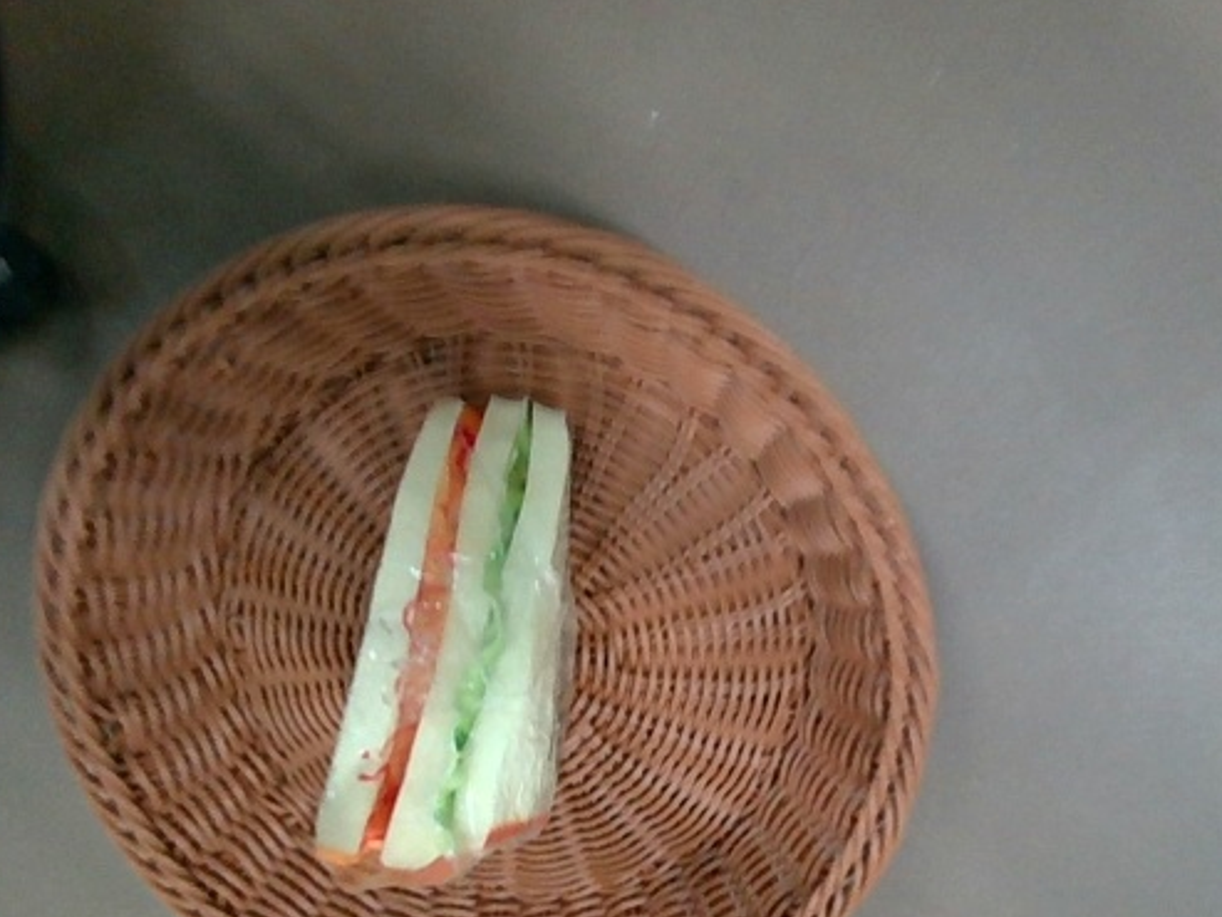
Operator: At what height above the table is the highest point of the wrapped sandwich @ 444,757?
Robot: Its top is 0.135 meters up.
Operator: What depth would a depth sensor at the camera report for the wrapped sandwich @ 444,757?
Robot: 0.250 meters or so.
